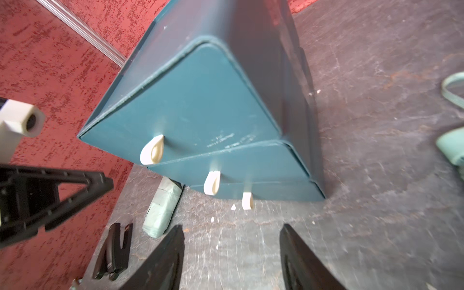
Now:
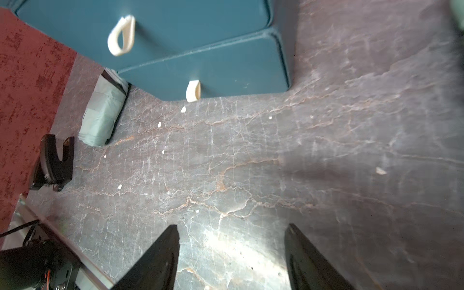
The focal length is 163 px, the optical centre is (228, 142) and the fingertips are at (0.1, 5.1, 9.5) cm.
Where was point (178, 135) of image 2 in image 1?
[230, 231]
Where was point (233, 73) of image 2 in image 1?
[279, 191]
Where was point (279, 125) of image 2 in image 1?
[322, 230]
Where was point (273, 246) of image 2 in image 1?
out of view
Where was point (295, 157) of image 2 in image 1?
[344, 265]
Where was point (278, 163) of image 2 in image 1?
[329, 270]
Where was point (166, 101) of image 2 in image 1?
[217, 199]
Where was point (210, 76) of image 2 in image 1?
[260, 189]
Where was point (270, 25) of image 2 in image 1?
[309, 178]
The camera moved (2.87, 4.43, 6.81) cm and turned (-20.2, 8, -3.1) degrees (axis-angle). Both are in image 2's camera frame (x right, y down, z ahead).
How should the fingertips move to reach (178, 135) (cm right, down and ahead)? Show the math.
Same point in image 1: (230, 231)
Lens distortion: small, but non-square pixels can throw off triangulation
Depth by eye ≈ 22.5 cm
Right of the camera = (x − centre x) × depth / focal length = (178 − 228) × 22.5 / 163 = -6.9 cm
Down from the camera = (y − centre y) × depth / focal length = (135 − 142) × 22.5 / 163 = -1.0 cm
Offset = (right, down, depth) − fingertips = (-6.9, -1.0, 22.5) − (0.1, 5.1, 9.5) = (-7.0, -6.1, 13.0) cm
Is that point where the fingertips would close? no
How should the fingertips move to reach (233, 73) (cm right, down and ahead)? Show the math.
Same point in image 1: (279, 191)
Lens distortion: small, but non-square pixels can throw off triangulation
Depth by eye ≈ 14.9 cm
Right of the camera ≈ 0.4 cm
Down from the camera ≈ -5.8 cm
Offset = (right, down, depth) − fingertips = (0.4, -5.8, 14.9) − (0.1, 5.1, 9.5) = (0.3, -10.9, 5.4) cm
Is that point where the fingertips would close? no
